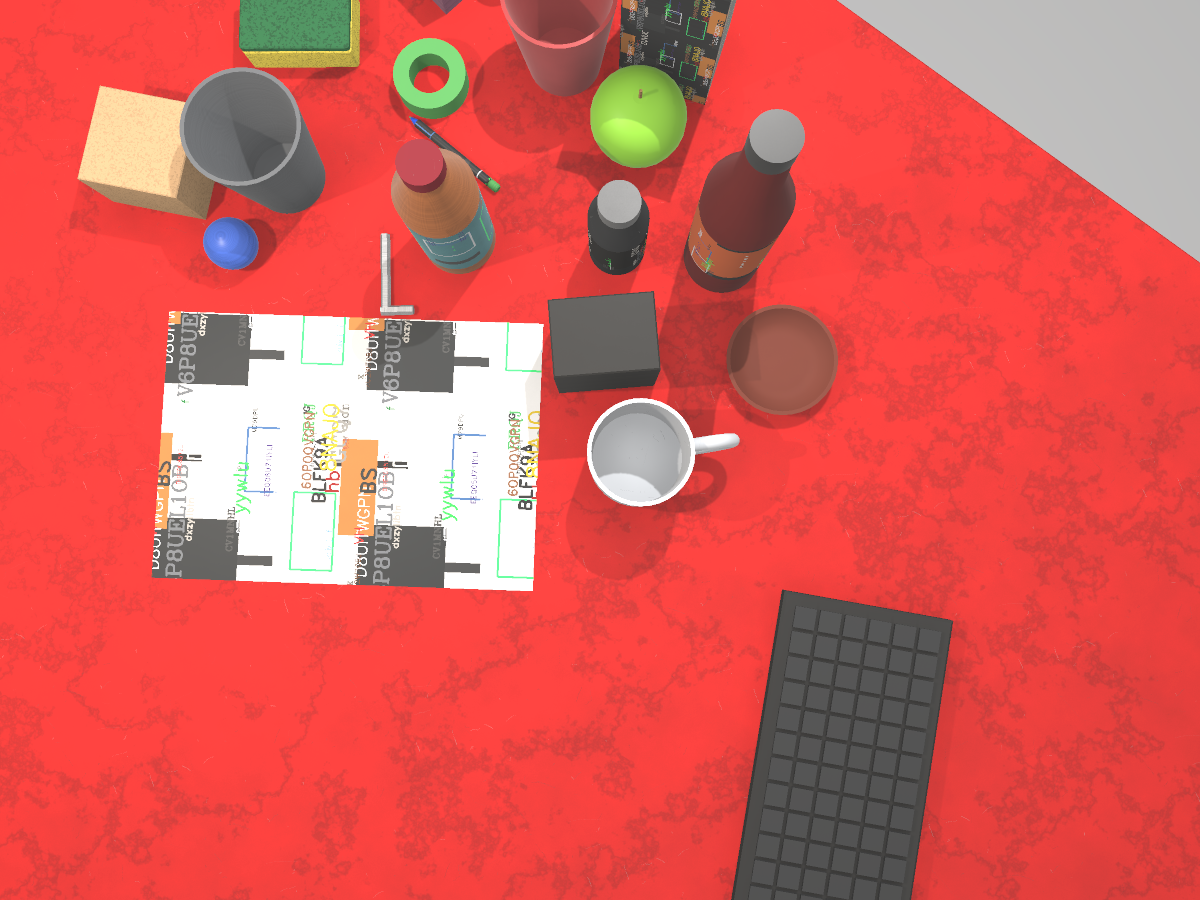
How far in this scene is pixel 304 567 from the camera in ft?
2.309

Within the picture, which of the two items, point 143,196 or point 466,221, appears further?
point 143,196

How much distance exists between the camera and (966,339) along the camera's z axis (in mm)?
714

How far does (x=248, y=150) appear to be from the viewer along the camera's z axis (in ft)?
2.315

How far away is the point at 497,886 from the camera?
2.257 feet

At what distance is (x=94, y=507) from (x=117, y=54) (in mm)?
366

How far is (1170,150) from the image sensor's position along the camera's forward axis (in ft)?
5.049

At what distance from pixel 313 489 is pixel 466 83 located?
0.343m

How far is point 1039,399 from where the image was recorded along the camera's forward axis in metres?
0.711

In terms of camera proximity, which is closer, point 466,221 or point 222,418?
point 466,221

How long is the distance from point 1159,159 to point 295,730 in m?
1.618

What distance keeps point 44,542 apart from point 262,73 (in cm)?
39.6

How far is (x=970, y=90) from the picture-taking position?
1547 mm

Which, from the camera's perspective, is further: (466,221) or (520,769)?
(520,769)

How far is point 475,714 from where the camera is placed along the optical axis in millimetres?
696

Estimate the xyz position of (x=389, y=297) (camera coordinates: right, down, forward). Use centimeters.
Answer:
(-16.6, -12.0, 71.3)

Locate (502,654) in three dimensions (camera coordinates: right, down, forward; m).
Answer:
(-0.075, 0.158, 0.699)
